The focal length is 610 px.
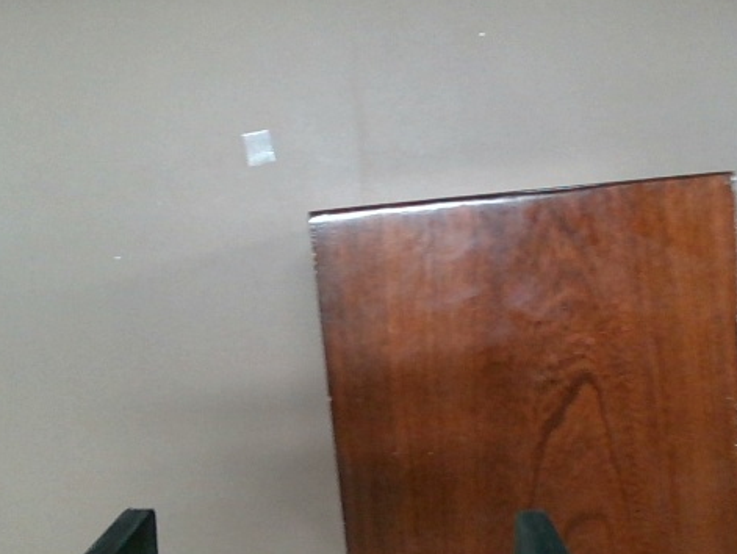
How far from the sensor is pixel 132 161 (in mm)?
554

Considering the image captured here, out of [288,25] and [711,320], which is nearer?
[711,320]

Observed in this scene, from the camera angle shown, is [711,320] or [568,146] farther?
[568,146]

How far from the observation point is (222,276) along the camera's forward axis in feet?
1.841

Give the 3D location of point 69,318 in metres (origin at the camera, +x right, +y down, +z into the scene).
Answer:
(-0.276, 0.039, 0.560)

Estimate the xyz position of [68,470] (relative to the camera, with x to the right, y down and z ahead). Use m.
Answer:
(-0.284, 0.183, 0.566)

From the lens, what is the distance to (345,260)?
35.6 centimetres

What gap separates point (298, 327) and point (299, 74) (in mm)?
230

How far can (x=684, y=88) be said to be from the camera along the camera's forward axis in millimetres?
562

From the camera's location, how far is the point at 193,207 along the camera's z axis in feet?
1.829

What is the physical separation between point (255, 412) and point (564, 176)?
363mm

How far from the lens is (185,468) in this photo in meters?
0.568

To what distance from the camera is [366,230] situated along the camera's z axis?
355mm

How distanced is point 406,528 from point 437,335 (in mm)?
120

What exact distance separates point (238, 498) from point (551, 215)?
401 millimetres

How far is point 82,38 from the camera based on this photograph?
548mm

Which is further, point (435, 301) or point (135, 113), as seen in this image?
point (135, 113)

